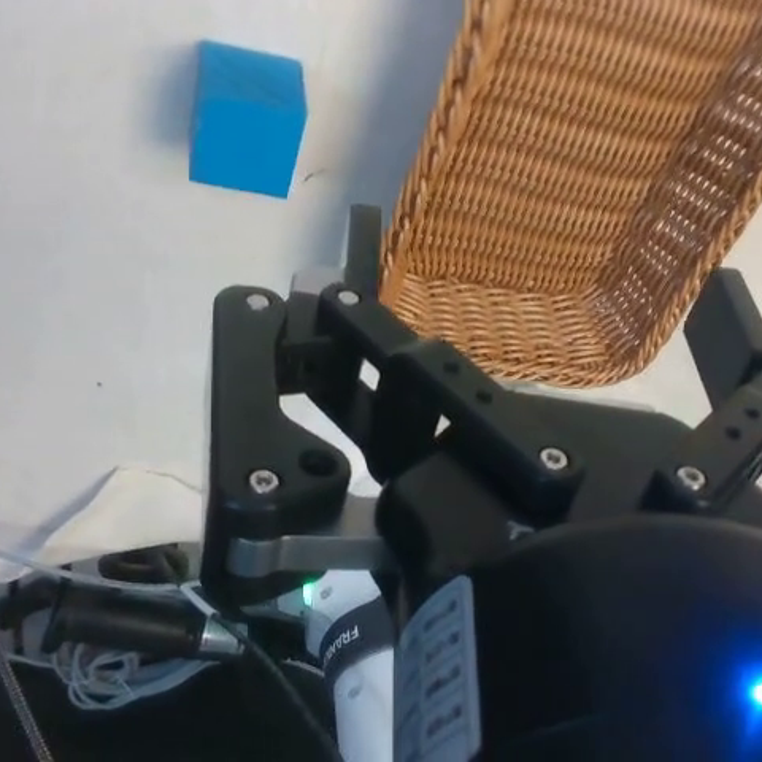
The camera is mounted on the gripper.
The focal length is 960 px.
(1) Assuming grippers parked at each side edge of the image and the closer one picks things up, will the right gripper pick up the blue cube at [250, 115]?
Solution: no
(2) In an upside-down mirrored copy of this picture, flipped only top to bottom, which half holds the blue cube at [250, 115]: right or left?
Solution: left
